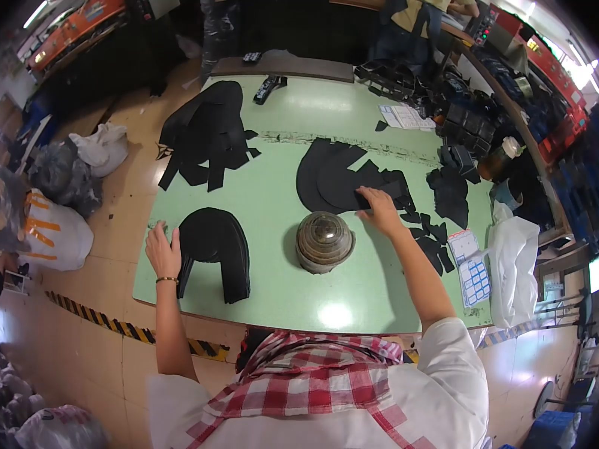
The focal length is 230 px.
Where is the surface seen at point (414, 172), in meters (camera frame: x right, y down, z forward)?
(0.356, -0.166, 0.637)

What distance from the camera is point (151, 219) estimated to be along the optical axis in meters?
0.553

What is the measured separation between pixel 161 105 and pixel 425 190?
2.232 metres

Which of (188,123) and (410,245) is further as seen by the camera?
(188,123)

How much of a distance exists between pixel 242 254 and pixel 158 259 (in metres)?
0.193

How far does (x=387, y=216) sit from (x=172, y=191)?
1.873 ft

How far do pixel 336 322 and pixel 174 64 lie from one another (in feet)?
8.821

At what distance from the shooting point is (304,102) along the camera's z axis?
28.69 inches

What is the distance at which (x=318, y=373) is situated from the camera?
0.262m

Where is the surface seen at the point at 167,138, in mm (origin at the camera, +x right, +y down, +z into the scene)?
(-427, -293, 632)

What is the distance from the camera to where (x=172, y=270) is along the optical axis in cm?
42.3

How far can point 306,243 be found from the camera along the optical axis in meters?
0.400

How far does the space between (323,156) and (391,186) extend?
0.207 m

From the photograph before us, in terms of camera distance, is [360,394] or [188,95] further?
[188,95]

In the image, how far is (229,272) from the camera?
0.494 metres

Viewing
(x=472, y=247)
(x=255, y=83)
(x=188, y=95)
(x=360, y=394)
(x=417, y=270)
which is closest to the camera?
(x=360, y=394)

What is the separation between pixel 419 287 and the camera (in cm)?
38.2

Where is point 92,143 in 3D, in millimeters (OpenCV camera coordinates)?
(-1504, -635, 1097)

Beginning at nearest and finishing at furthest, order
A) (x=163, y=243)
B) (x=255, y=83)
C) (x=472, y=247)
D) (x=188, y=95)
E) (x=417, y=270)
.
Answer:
(x=417, y=270)
(x=163, y=243)
(x=472, y=247)
(x=255, y=83)
(x=188, y=95)

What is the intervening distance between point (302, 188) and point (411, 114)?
54.4cm

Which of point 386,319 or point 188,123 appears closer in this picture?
point 386,319

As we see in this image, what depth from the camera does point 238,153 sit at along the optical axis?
2.091 ft

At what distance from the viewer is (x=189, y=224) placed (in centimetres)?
54.3
